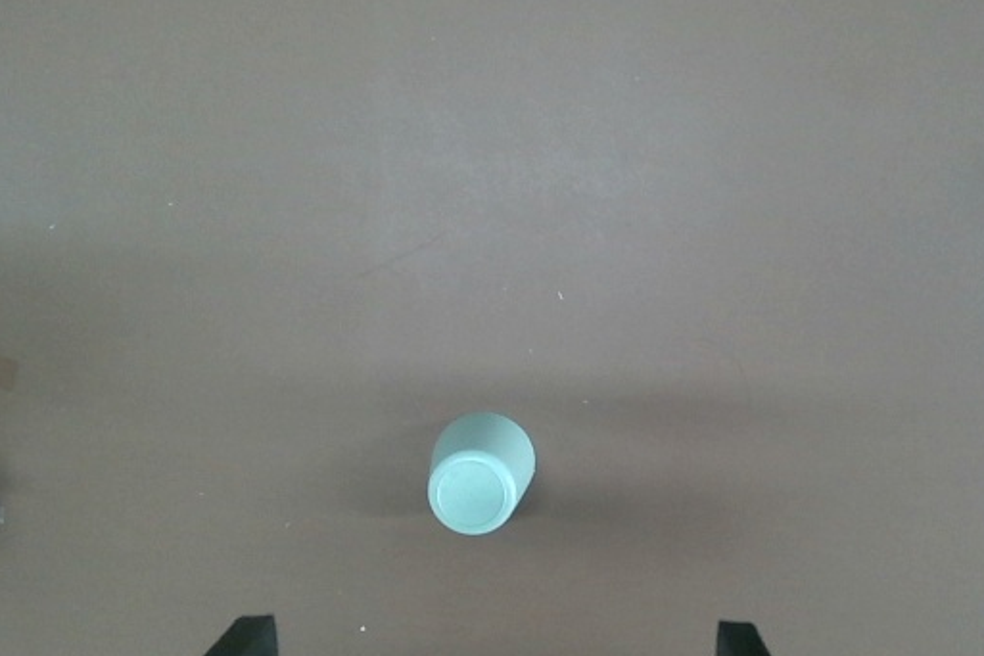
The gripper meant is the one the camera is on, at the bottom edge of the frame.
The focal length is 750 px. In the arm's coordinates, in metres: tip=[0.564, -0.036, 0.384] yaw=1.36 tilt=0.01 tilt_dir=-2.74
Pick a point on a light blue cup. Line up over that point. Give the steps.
Light blue cup: pixel (482, 465)
Spot straight below the gripper: (536, 392)
Gap right in the image ≈ -0.033 m
Gap up in the image ≈ -0.034 m
Image right, in the arm's axes = (cos(yaw), sin(yaw)) = (cos(1.36), sin(1.36)) = (0.209, 0.978)
Image up, in the arm's axes = (-sin(yaw), cos(yaw)) = (-0.978, 0.209)
Move = gap right × image right + gap up × image up = -0.033 × (0.209, 0.978) + (-0.034) × (-0.978, 0.209) = (0.026, -0.039) m
Target = tip + move = (0.564, -0.036) + (0.026, -0.039) = (0.590, -0.075) m
Distance to move = √(0.026² + (-0.039)²) = 0.047 m
Lined up to begin with (within 0.02 m)? 0.047 ≥ 0.02, so no
